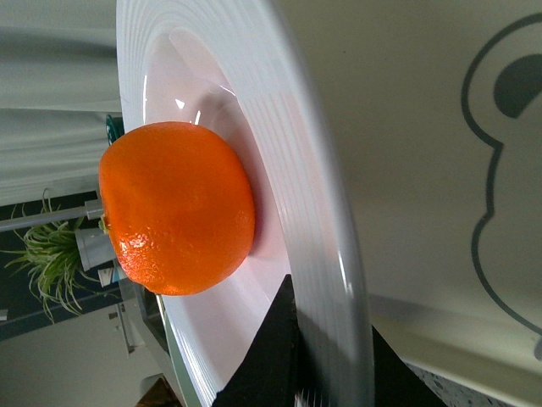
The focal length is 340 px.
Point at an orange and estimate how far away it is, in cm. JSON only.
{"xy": [175, 192], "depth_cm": 12.0}
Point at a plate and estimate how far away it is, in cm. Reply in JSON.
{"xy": [189, 61], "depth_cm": 14.0}
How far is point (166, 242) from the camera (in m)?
0.120
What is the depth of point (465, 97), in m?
0.102
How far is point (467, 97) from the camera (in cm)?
10.2
